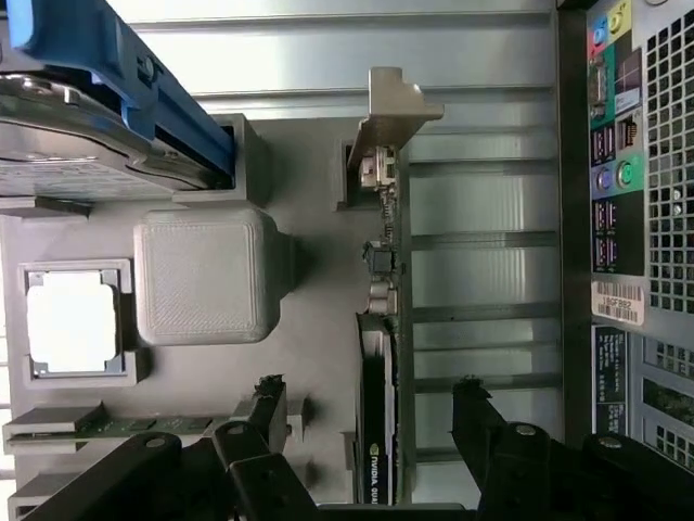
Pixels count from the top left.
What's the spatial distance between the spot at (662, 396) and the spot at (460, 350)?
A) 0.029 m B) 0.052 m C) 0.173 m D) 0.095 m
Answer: D)
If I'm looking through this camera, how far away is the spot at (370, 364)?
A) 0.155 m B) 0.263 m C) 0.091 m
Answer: A)
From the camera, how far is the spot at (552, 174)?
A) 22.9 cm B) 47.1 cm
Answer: A)
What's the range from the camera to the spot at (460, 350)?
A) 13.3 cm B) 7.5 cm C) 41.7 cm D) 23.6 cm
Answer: D)
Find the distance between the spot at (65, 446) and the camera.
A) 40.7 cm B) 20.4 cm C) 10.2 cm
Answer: B)
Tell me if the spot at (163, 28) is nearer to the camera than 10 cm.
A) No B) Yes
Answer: A)
